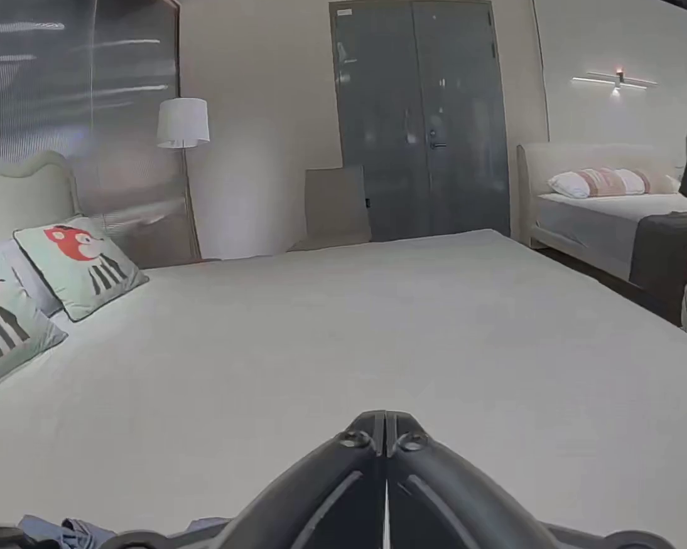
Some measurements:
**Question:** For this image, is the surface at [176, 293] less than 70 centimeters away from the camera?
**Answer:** no

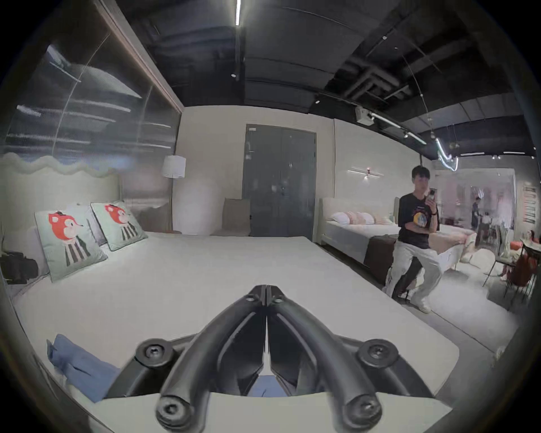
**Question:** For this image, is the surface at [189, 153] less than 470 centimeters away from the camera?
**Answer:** yes

